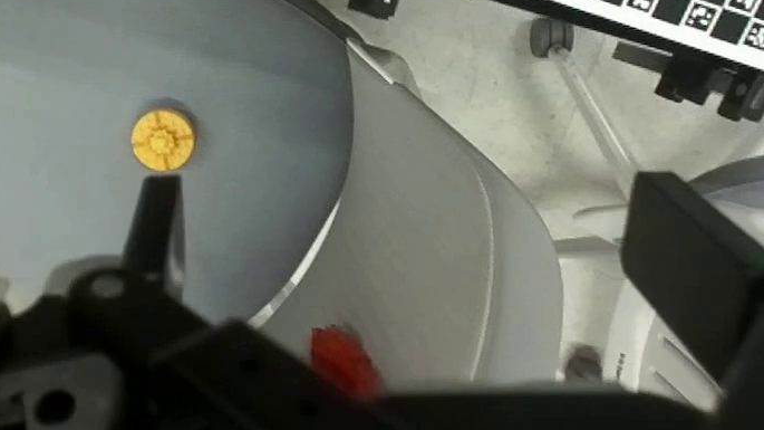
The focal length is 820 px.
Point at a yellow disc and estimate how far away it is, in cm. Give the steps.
Pixel: (162, 136)
Edges: (131, 140), (194, 140)
Apparent span = 194 − 131 = 63 px
Actual span ≈ 7.4 cm
Distance from the camera = focal length × actual span ÷ apparent span = 820 × 7.4 ÷ 63 = 96.3 cm
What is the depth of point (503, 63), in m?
1.374
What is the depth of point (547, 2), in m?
0.620
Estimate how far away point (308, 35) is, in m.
0.950
